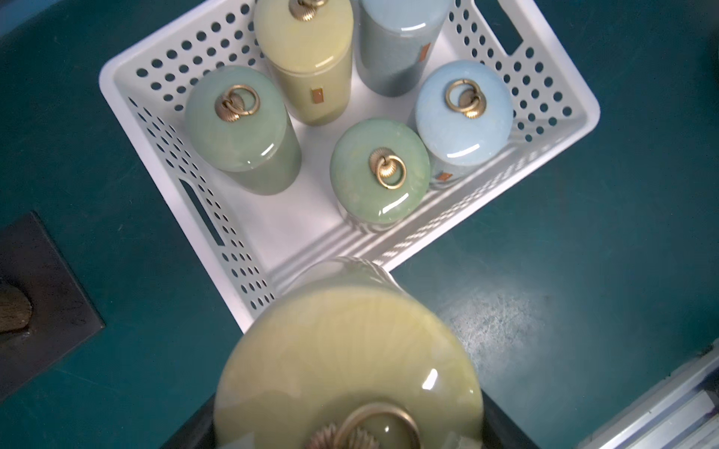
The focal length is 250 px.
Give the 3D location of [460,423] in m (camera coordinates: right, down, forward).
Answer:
(0.029, 0.045, 0.068)

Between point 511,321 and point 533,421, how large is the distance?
0.106 meters

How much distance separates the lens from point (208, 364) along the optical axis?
10.65 inches

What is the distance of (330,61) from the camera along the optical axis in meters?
0.199

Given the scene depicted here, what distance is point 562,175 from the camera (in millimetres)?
290

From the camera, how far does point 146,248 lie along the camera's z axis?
274mm

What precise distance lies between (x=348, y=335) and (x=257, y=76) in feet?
0.691

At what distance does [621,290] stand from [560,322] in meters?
0.079

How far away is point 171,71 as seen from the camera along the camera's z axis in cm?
22.5

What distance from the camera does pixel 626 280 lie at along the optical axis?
28.9 centimetres

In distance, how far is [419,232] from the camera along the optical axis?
231mm

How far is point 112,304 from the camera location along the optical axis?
27.0cm

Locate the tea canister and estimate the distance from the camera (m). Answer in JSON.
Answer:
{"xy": [346, 350], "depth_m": 0.063}

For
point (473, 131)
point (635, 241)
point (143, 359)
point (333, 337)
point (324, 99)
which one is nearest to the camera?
point (333, 337)

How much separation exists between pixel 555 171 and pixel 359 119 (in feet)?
0.764

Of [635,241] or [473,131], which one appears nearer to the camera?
[473,131]

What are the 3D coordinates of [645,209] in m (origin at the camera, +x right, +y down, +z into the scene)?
(0.337, -0.039, 0.292)

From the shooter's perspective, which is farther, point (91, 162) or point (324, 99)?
point (91, 162)
